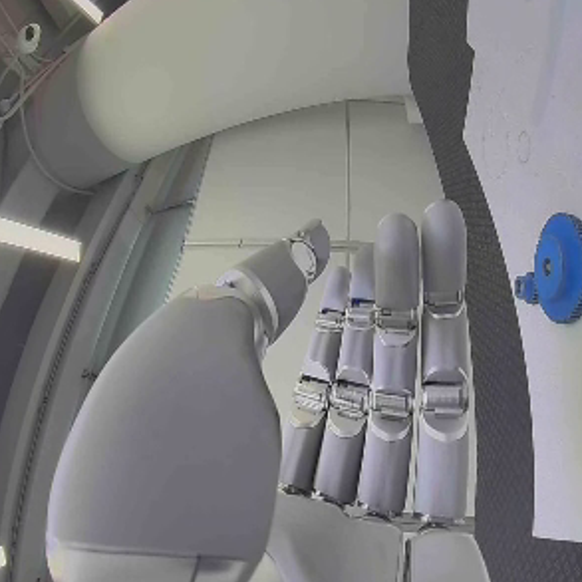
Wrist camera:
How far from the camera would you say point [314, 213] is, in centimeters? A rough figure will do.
124cm or so.

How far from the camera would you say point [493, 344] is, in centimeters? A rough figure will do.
27cm or so.

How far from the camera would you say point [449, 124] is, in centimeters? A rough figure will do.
36cm or so.

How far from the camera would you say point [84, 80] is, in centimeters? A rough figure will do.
97cm or so.

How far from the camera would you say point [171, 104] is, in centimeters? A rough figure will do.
120cm or so.

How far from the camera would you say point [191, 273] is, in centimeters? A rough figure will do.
126cm or so.

